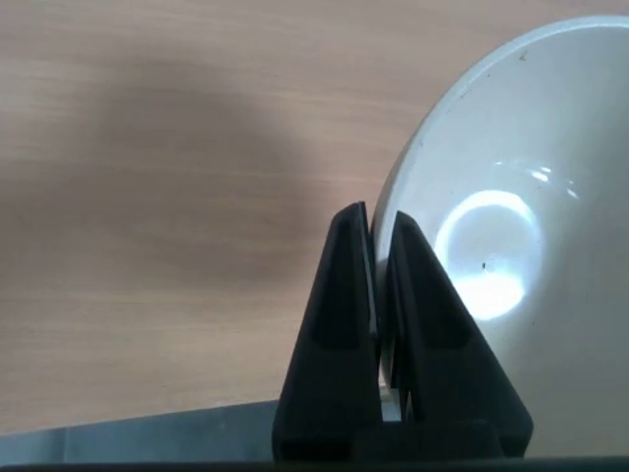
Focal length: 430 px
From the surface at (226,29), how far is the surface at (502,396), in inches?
Roughly 12.8 inches.
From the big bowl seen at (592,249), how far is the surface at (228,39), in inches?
Roughly 11.0 inches.
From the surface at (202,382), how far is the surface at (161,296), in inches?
Roughly 2.1 inches.
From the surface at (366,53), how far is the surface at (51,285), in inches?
Roughly 11.1 inches.
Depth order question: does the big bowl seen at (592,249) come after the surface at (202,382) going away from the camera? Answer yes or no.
No.
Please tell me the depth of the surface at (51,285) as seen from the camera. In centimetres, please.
Roughly 24.0 centimetres.
